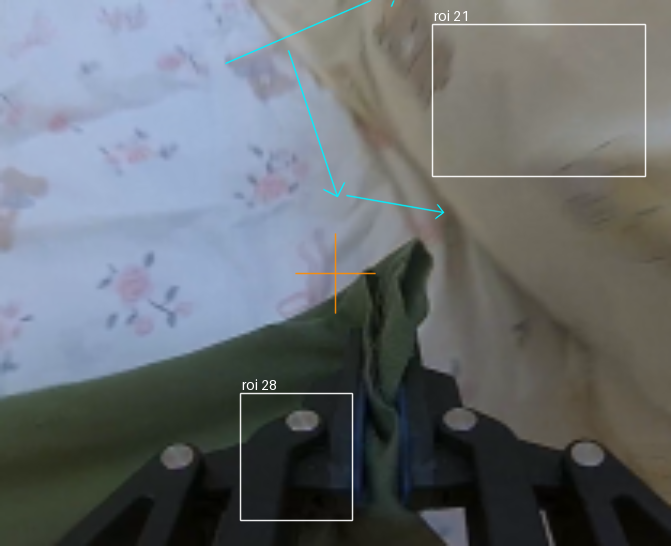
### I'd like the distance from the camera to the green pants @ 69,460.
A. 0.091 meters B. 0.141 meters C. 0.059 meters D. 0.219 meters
B.

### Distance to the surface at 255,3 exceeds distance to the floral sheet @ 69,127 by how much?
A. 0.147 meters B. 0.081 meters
B.

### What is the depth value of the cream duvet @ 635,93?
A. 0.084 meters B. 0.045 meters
A.

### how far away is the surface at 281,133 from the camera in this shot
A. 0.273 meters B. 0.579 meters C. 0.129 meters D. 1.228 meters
A.

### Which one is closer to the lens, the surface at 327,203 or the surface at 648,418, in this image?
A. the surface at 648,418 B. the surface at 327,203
A.

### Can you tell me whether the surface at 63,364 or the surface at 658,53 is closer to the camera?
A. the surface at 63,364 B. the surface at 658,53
B.

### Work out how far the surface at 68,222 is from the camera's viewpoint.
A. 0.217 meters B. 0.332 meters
A.

